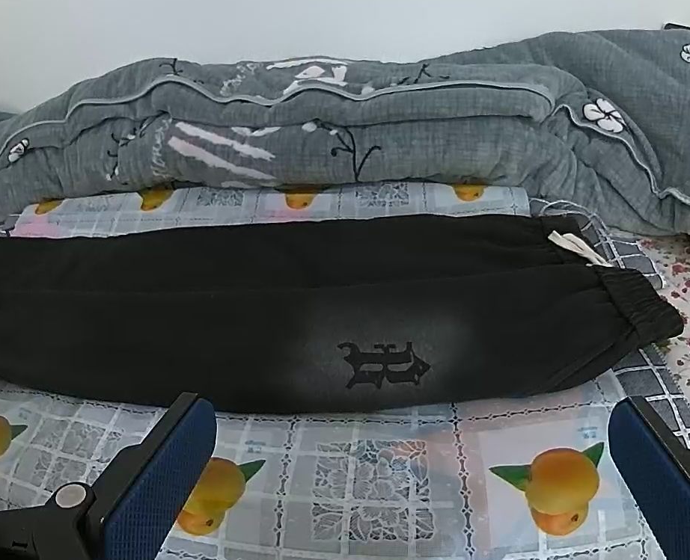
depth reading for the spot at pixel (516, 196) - 60.2 cm
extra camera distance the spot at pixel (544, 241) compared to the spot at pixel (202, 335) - 11.5 cm
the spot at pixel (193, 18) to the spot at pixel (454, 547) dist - 101.5 cm
